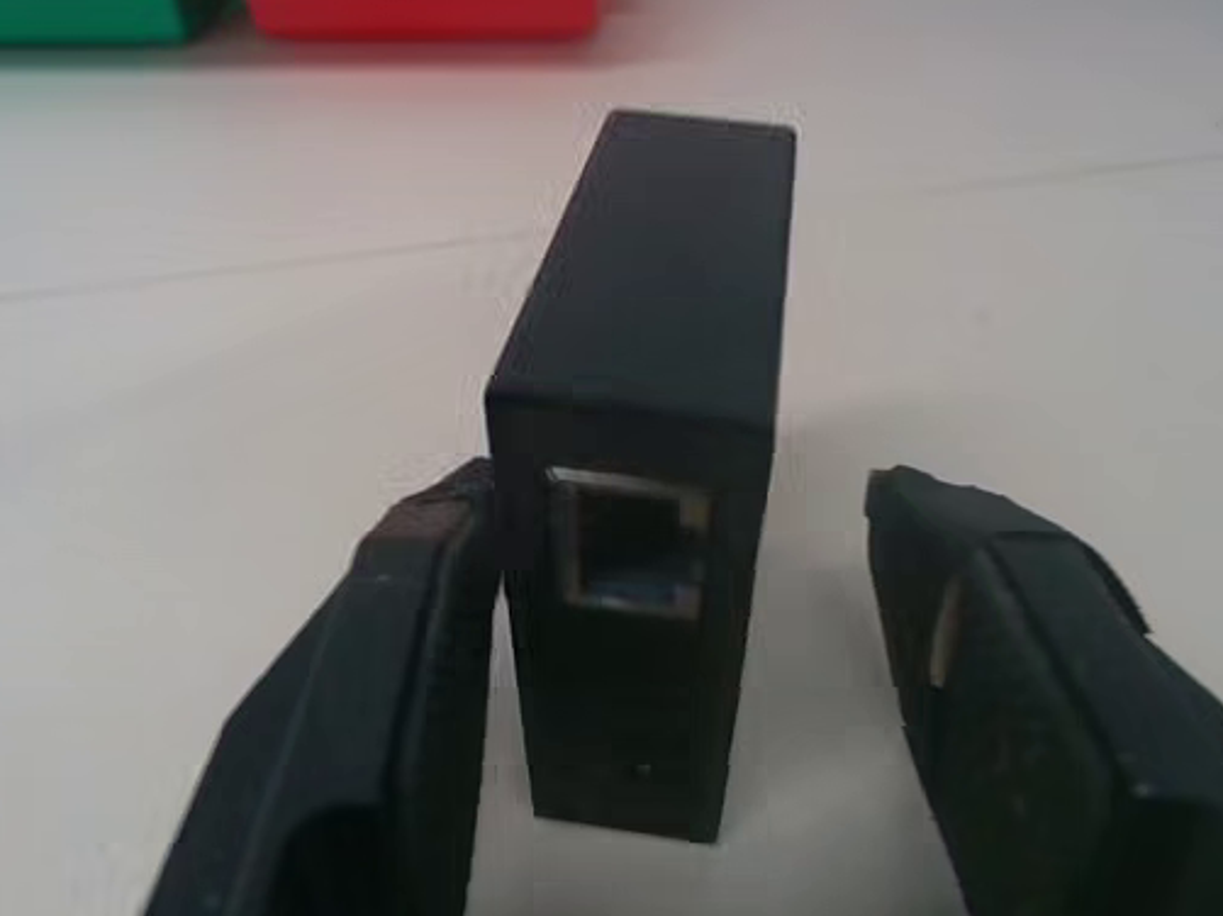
**Question:** How wide do my fingers need to spread to hold the small black box?
Options: 0.08 m | 0.01 m | 0.02 m | 0.04 m
**Answer:** 0.02 m

**Question:** Measure longest side of the small black box.
Options: 0.08 m | 0.04 m | 0.05 m
**Answer:** 0.08 m

